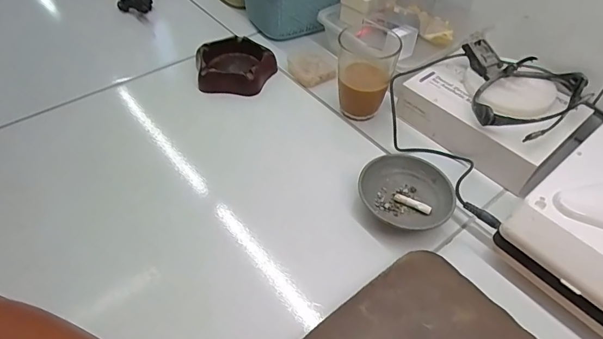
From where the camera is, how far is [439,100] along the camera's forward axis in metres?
0.445

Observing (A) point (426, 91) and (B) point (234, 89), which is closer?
(A) point (426, 91)

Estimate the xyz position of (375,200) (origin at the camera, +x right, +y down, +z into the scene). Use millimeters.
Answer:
(71, 30, 394)

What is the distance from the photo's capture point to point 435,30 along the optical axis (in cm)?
51.6

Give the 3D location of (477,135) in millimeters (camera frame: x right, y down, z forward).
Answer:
(183, -35, 426)

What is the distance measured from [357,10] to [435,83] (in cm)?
14.6

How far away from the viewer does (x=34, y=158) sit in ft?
1.617

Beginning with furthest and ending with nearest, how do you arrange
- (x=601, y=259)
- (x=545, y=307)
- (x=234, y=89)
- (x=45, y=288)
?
(x=45, y=288), (x=234, y=89), (x=545, y=307), (x=601, y=259)

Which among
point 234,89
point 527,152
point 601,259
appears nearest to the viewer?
point 601,259

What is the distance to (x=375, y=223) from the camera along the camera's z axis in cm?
38.2

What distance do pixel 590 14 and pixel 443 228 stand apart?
1.016 feet

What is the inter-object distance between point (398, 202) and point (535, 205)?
0.116m

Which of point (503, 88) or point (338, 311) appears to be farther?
point (503, 88)

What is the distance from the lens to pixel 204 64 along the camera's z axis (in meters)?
0.510

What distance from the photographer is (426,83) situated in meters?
0.462

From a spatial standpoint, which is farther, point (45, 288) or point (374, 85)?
point (45, 288)

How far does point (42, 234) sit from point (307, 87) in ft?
1.656

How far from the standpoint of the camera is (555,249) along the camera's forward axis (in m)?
0.315

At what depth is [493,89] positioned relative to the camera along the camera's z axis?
44.2cm

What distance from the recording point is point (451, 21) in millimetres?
504

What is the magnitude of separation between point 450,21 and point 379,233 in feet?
0.966

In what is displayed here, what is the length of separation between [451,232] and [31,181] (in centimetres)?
51.5

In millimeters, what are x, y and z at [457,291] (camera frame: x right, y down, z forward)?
(129, 101, 338)
